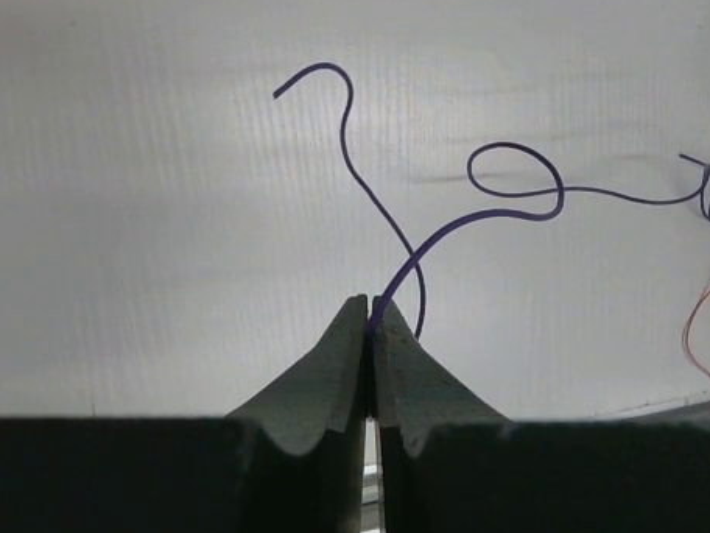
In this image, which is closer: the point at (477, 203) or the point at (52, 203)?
point at (52, 203)
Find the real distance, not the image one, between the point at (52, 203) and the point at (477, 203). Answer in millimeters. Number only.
201
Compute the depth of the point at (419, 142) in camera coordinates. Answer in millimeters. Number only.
301
